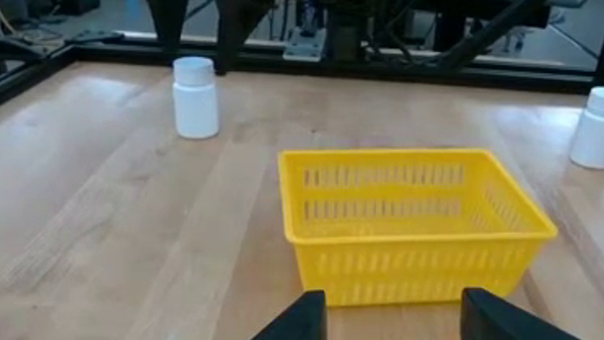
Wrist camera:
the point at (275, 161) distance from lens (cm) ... 49.1
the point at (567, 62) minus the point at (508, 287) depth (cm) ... 48.2
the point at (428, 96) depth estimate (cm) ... 66.6
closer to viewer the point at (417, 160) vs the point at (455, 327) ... point at (455, 327)
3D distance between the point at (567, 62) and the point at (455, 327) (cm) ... 63.9
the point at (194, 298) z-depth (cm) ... 32.0
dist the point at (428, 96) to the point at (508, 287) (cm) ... 39.5
